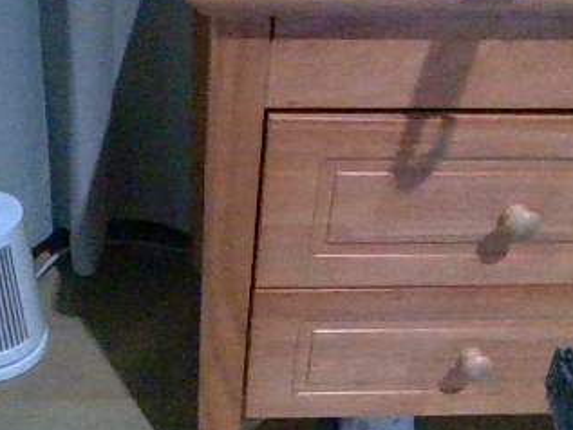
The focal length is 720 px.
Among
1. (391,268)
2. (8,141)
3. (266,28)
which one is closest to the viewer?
(266,28)

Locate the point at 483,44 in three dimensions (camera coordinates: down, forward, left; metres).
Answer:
(-0.107, 0.469, -0.122)

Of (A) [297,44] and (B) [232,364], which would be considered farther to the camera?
(B) [232,364]

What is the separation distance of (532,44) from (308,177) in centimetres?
16.4

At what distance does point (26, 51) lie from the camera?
758mm

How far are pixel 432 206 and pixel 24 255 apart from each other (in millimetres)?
468

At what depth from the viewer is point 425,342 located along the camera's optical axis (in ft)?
1.972

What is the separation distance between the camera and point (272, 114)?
0.480m

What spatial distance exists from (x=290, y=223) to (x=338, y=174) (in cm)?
4.9

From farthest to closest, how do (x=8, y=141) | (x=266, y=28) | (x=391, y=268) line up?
1. (x=8, y=141)
2. (x=391, y=268)
3. (x=266, y=28)

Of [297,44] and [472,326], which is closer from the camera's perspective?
[297,44]

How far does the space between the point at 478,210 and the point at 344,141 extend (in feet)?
0.377

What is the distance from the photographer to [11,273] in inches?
29.92

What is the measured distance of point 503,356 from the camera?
2.021 ft

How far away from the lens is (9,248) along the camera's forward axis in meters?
0.747

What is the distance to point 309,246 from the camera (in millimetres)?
535

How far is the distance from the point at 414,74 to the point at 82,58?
41.6 cm

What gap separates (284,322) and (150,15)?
426mm

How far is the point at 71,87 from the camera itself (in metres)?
0.773

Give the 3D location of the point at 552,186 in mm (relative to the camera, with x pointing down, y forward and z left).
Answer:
(-20, 532, -185)

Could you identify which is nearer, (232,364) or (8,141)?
(232,364)

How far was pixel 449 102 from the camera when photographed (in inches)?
19.17

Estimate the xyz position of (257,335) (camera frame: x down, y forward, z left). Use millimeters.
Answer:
(96, 577, 24)
